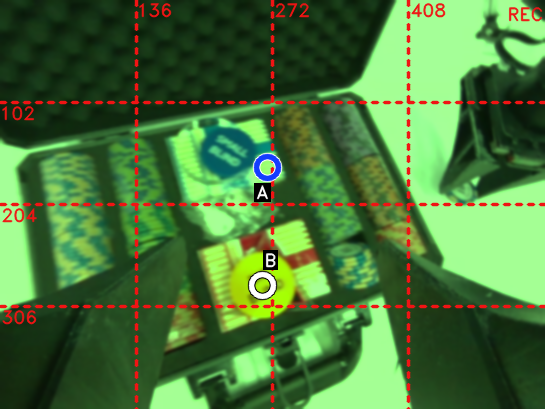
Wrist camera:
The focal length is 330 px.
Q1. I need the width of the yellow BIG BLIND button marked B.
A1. Approx. 4.9cm

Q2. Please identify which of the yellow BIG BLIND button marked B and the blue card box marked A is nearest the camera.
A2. The yellow BIG BLIND button

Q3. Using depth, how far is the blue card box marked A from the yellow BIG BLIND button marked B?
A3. Approx. 10.7cm

